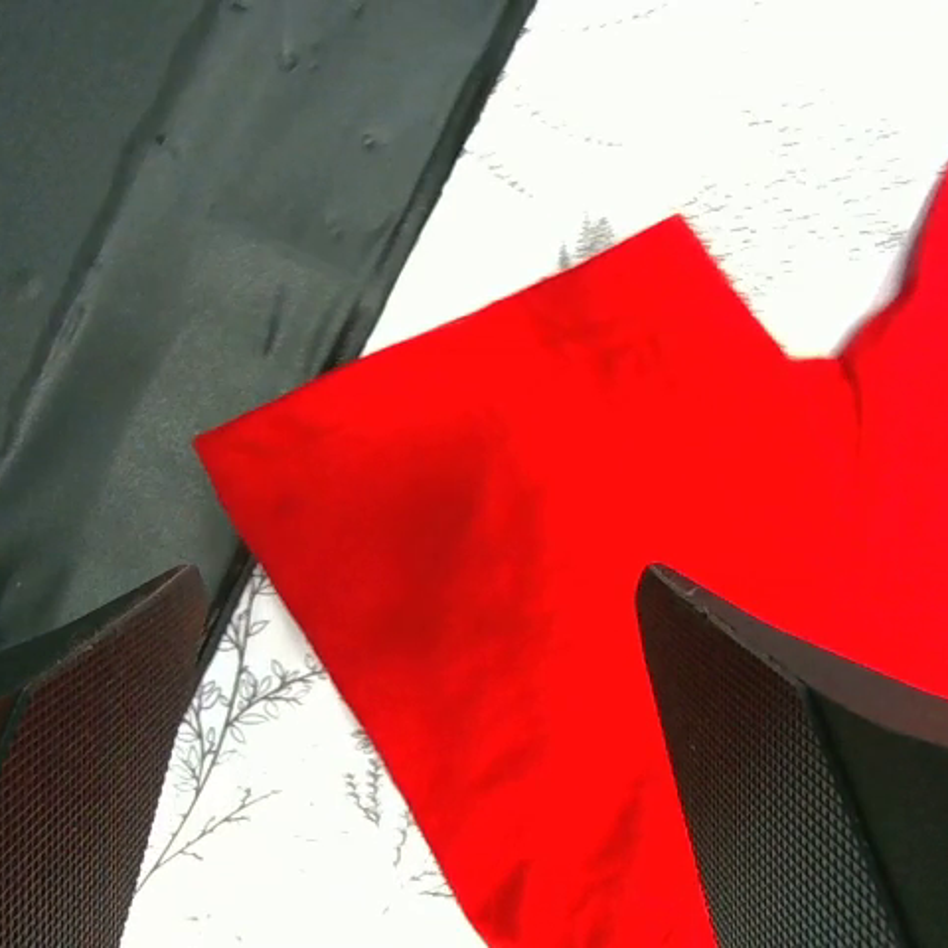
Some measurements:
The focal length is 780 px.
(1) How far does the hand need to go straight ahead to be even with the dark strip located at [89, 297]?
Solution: Approximately 7.3 centimeters.
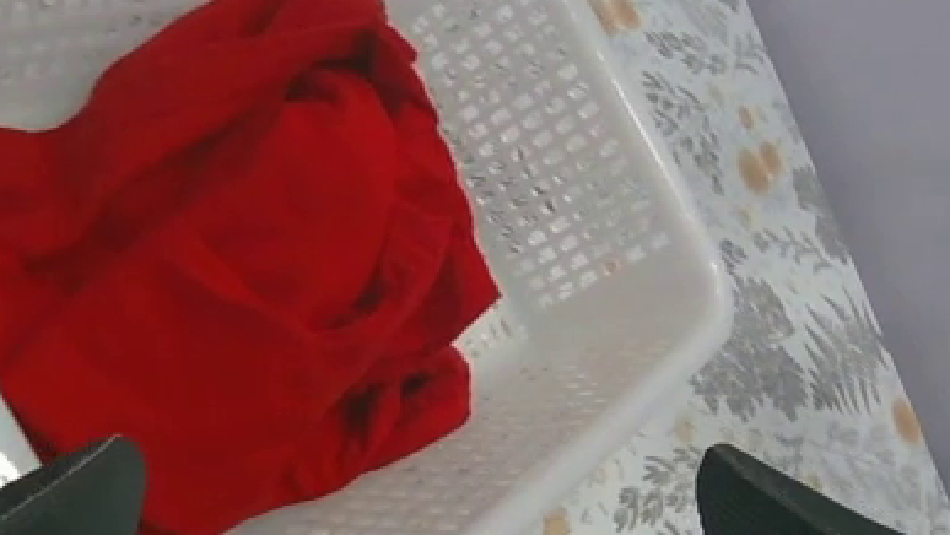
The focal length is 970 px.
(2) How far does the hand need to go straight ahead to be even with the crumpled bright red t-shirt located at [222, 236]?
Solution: Approximately 15.9 centimeters.
